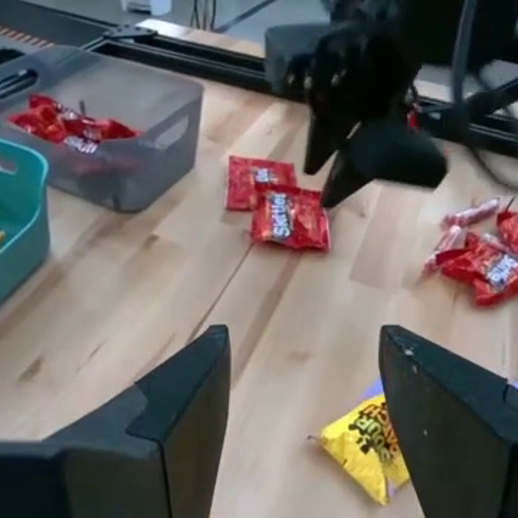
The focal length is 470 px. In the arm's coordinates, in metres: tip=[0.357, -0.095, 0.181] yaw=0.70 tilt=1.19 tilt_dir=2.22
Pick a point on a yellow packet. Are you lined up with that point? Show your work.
Yellow packet: pixel (367, 446)
Where the gripper would land, going straight down: below the image
Offset right in the image ≈ 0.069 m
Offset up in the image ≈ 0.057 m
Image right, in the arm's axes = (cos(yaw), sin(yaw)) = (cos(0.70), sin(0.70)) = (0.765, 0.644)
Image up, in the arm's axes = (-sin(yaw), cos(yaw)) = (-0.644, 0.765)
Move = offset right * image right + offset up * image up = 0.069 * (0.765, 0.644) + 0.057 * (-0.644, 0.765) = (0.016, 0.088) m
Target = tip + move = (0.357, -0.095) + (0.016, 0.088) = (0.373, -0.007) m
Length of the move = sqrt(0.016^2 + 0.088^2) = 0.089 m
Lined up (within 0.02 m)? 0.089 >= 0.02, so no
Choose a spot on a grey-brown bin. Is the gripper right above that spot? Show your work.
Grey-brown bin: pixel (81, 123)
Where the gripper would land, going straight down: below the image
Offset right in the image ≈ -0.181 m
Offset up in the image ≈ 0.381 m
Image right, in the arm's axes = (cos(yaw), sin(yaw)) = (cos(0.70), sin(0.70)) = (0.765, 0.644)
Image up, in the arm's axes = (-sin(yaw), cos(yaw)) = (-0.644, 0.765)
Move = offset right * image right + offset up * image up = -0.181 * (0.765, 0.644) + 0.381 * (-0.644, 0.765) = (-0.384, 0.175) m
Target = tip + move = (0.357, -0.095) + (-0.384, 0.175) = (-0.027, 0.080) m
Length of the move = sqrt((-0.384)^2 + 0.175^2) = 0.422 m
Lined up (within 0.02 m)? 0.422 >= 0.02, so no
